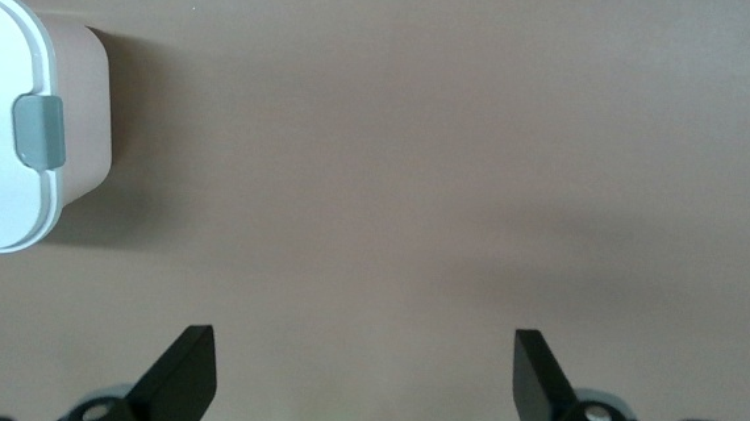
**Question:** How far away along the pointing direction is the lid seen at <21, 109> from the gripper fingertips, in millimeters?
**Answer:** 275 millimeters.

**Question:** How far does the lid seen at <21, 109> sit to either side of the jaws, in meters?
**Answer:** Left 0.309 meters.

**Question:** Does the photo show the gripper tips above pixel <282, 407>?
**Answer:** Yes.

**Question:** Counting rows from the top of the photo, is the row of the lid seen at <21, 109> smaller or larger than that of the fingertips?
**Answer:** Smaller.

